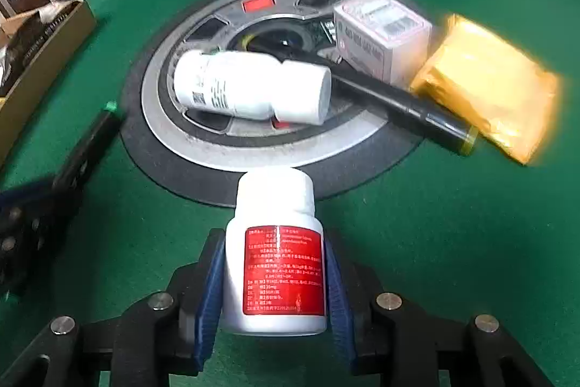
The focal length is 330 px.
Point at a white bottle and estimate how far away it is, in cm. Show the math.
Position in the image: (250, 87)
Opposite edges: (248, 120), (255, 52)
Size in pixels = √((255 - 248)² + (120 - 52)²) = 68 px
True size ≈ 3.5 cm
Distance from the camera = focal length · true size / size in pixels = 330 · 3.5 / 68 = 17.0 cm
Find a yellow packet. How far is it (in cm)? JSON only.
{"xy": [494, 87], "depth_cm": 13.7}
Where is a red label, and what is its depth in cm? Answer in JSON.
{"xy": [281, 260], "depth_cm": 9.6}
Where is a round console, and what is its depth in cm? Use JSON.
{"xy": [203, 147], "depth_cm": 18.2}
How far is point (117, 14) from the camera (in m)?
0.313
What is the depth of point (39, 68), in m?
0.244
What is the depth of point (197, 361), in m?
0.063
